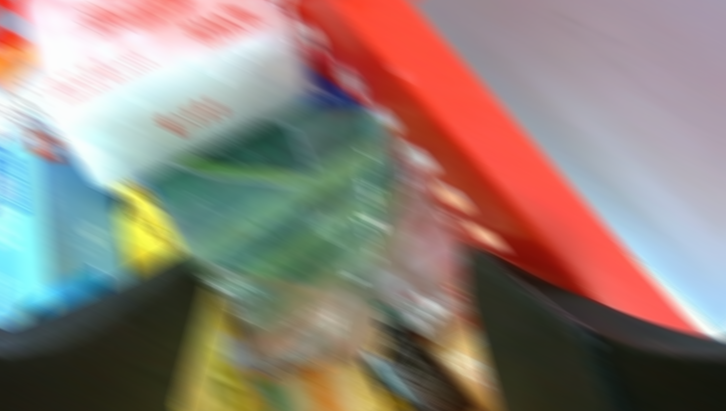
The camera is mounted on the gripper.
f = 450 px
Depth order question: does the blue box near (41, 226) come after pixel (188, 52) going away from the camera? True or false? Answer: True.
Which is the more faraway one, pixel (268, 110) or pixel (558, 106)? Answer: Between pixel (558, 106) and pixel (268, 110), the one that lies farther from the camera is pixel (558, 106).
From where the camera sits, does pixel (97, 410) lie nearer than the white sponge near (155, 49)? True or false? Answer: True.
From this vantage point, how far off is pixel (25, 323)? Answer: Pixel (25, 323) lies at roughly 77 mm from the camera.
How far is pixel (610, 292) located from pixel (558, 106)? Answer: In the real scene, pixel (610, 292) and pixel (558, 106) are separated by 206 mm, point to point.
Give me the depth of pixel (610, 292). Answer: Looking through the camera, pixel (610, 292) is about 106 mm away.
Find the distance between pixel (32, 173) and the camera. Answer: Looking through the camera, pixel (32, 173) is about 159 mm away.
